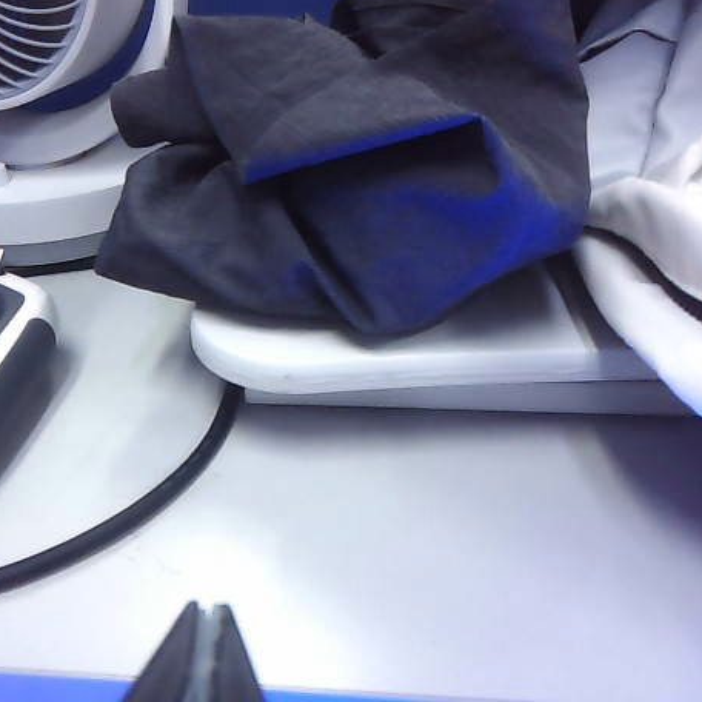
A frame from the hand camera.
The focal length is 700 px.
Question: Suppose the gripper grabbed at its current spot and missed the flat white slab near (x=417, y=350); from the camera's view, was the miss to the left or right of the flat white slab near (x=417, y=350)?
Answer: Left

Question: If the gripper moves left in the camera's view, relative to the flat white slab near (x=417, y=350) is it heading toward it or away from it?
Answer: Away from it

